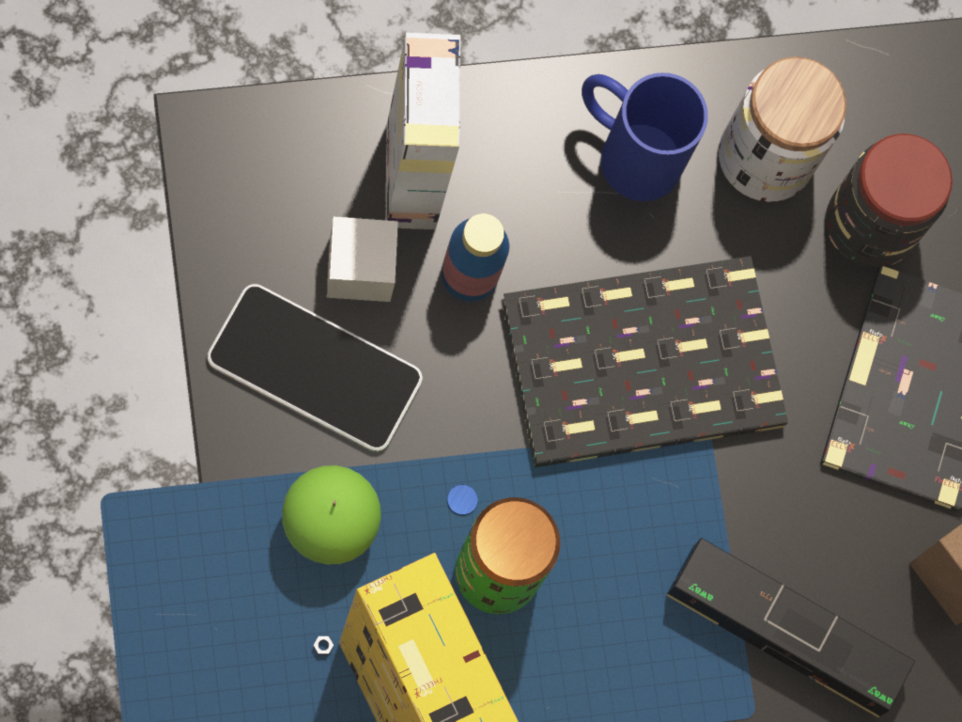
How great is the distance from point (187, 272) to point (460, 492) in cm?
27.6

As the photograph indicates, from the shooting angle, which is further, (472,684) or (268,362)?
(268,362)

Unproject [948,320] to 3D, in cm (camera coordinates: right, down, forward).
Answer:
(37.4, -3.3, 214.6)

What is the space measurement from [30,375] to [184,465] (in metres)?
0.201

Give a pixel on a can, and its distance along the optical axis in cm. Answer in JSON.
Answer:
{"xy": [507, 555], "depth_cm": 194.2}

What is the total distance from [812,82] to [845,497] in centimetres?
32.7

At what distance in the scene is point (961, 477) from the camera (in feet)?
6.928

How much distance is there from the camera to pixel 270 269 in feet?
6.919

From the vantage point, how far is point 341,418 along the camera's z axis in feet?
6.804

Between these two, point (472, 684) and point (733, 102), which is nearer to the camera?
point (472, 684)

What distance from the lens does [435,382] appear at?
6.885ft

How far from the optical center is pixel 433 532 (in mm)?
2065

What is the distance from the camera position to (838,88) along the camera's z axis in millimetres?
2063

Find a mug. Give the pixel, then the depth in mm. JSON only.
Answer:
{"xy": [656, 123], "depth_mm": 2163}

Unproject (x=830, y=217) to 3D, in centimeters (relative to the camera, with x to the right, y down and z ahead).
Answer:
(28.0, -11.5, 214.9)

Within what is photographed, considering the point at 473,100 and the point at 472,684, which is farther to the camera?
the point at 473,100

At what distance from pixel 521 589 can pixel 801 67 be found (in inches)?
18.19

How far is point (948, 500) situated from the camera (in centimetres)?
210.5

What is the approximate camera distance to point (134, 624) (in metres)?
2.021
